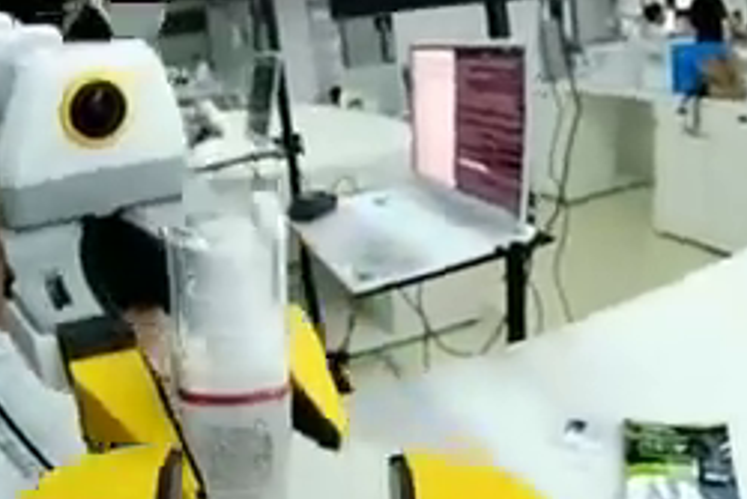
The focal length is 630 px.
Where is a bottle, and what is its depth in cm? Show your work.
Position in the image: (231, 249)
Edge pixels: (176, 388), (287, 384)
Span in pixels = √((287 - 176)² + (388 - 384)²) = 111 px
Real span ≈ 2.6 cm
Depth = focal length · real span / span in pixels = 630 · 2.6 / 111 = 14.8 cm
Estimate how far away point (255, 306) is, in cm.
13.8
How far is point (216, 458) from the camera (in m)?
0.14
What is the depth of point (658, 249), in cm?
276.8
